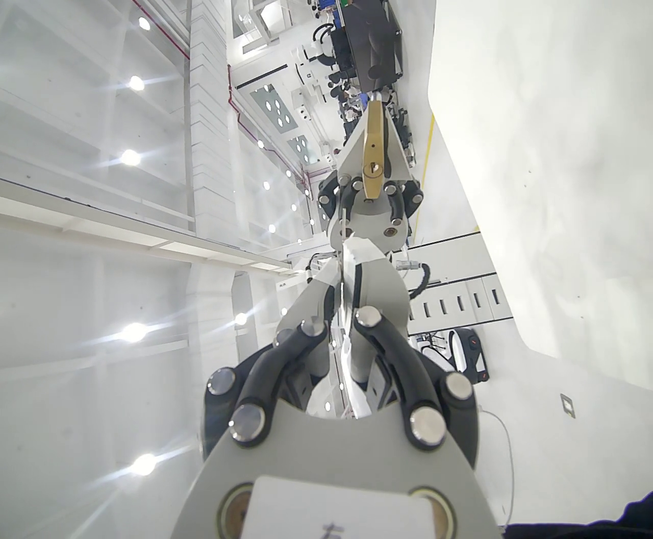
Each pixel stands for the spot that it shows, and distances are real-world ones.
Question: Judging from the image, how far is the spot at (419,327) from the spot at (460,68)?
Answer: Roughly 176.7 centimeters

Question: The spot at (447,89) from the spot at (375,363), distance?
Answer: Roughly 57.4 centimeters

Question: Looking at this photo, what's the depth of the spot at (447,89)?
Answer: Roughly 46.4 centimeters

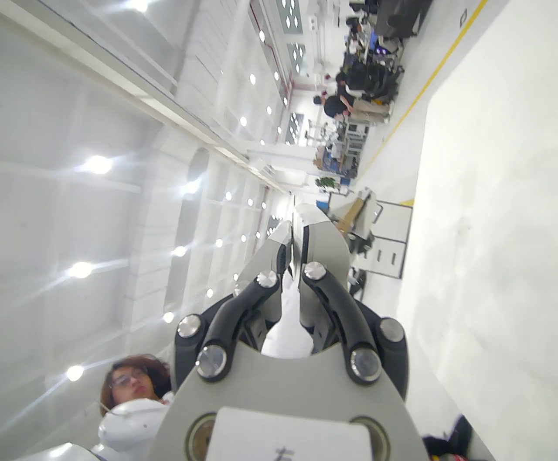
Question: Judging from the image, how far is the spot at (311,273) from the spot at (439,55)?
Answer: Roughly 307.6 centimeters

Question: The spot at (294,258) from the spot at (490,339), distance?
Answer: Roughly 29.6 centimeters

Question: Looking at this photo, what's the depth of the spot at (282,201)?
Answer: Roughly 660.0 centimeters

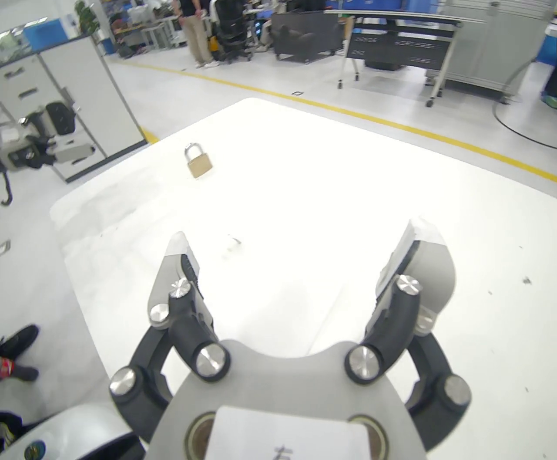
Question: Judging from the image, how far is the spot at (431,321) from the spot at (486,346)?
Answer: Roughly 20.9 centimeters

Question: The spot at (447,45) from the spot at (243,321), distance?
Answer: Roughly 268.1 centimeters

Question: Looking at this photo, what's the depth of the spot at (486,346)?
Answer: Roughly 19.2 centimeters

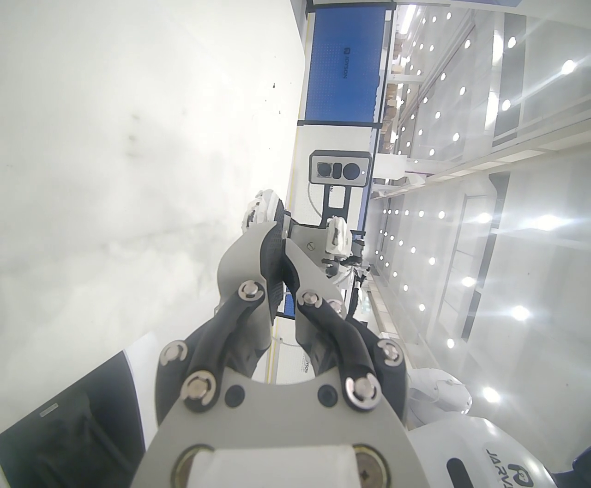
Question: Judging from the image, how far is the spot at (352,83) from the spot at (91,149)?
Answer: Roughly 333.0 centimeters

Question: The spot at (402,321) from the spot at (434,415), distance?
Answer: Roughly 635.4 centimeters

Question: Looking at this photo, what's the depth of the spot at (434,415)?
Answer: Roughly 41.4 centimeters

